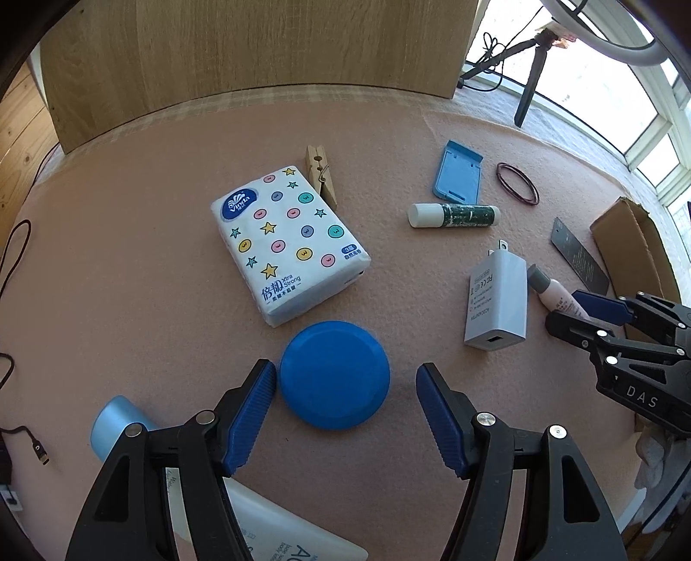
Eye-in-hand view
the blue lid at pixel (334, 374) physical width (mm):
49
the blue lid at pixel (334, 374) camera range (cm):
11.2
